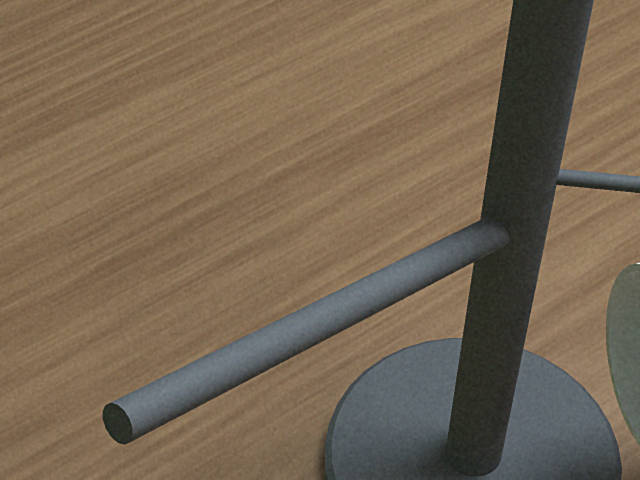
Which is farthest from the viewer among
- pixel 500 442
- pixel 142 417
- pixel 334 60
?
pixel 334 60

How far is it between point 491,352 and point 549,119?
13.0cm

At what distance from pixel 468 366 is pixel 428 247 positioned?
0.353 feet

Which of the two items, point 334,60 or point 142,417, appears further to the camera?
point 334,60

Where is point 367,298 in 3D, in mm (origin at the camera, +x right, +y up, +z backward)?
(15, -19, -499)

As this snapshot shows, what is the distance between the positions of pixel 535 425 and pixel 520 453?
1.7cm

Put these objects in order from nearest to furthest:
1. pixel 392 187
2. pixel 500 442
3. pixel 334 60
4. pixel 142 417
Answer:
pixel 142 417 < pixel 500 442 < pixel 392 187 < pixel 334 60

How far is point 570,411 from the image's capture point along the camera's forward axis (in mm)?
702

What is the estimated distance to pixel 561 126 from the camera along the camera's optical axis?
1.697 ft

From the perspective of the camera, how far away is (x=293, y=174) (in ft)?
2.67

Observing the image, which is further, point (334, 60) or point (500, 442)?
point (334, 60)

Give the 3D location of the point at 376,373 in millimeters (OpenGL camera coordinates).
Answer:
(26, -62, -714)

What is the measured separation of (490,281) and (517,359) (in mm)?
55

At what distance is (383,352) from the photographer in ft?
2.43

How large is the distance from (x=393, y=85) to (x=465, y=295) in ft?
0.51

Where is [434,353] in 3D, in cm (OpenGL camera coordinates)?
(5.4, -5.4, -72.2)

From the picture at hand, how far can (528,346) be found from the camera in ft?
2.44

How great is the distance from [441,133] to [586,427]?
20.8cm

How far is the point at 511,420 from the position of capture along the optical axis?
2.292 ft

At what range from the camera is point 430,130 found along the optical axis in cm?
83.9

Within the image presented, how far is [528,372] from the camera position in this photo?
0.72 metres

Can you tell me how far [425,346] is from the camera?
2.379 feet
